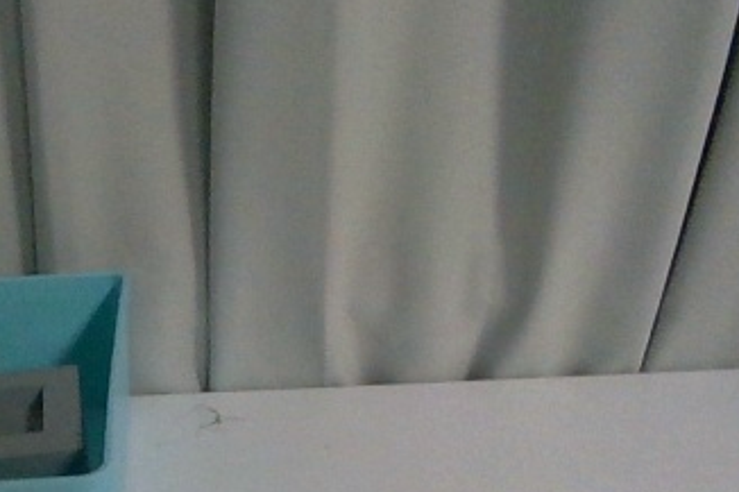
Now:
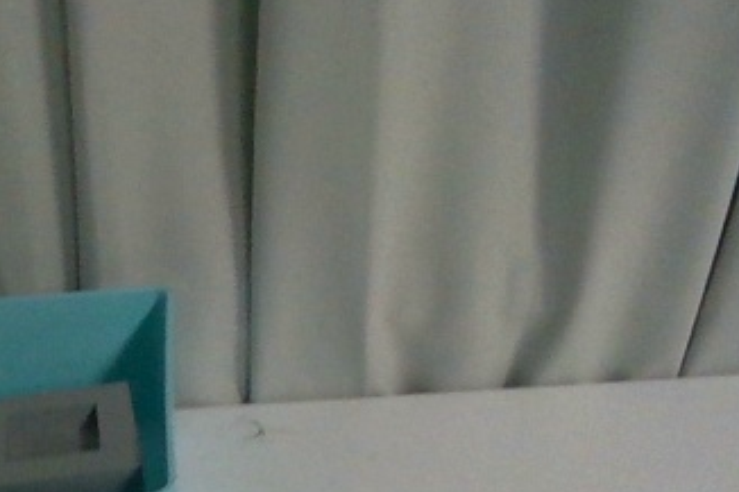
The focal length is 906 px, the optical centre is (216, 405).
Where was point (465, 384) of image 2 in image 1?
[426, 375]
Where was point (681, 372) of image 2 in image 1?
[643, 368]
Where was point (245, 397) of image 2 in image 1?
[205, 386]
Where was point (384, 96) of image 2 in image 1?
[341, 82]
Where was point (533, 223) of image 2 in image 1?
[494, 215]
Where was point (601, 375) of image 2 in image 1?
[563, 369]
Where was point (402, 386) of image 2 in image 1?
[362, 377]
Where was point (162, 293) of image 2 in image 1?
[117, 278]
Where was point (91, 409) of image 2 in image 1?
[38, 391]
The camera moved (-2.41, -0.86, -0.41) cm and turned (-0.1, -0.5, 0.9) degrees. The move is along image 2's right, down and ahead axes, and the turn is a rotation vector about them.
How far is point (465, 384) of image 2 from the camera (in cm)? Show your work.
In image 1: (426, 375)
Lens distortion: small
With the camera's turn undone = (426, 375) rotated by (0.1, 0.5, -0.9) degrees = (434, 370)
Shift in x = 434 - 465 = -31 px
Pixels from centre = 434 - 216 = 218 px
Depth = (focal length * move right - pixels from centre * move ahead) / shift = (906 * (-2.41) - 218 * (-0.41)) / (-31) = (-2183.46 - (-89.38)) / (-31) = -2094.08 / (-31) = 67.6 cm
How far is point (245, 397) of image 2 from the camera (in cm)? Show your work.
In image 1: (205, 386)
Lens distortion: small
With the camera's turn undone = (205, 386) rotated by (0.1, 0.5, -0.9) degrees = (213, 385)
Shift in x = 213 - 245 = -32 px
Pixels from centre = 213 - 216 = -3 px
Depth = (focal length * move right - pixels from centre * move ahead) / shift = (906 * (-2.41) - (-3) * (-0.41)) / (-32) = (-2183.46 - 1.23) / (-32) = -2184.69 / (-32) = 68.3 cm
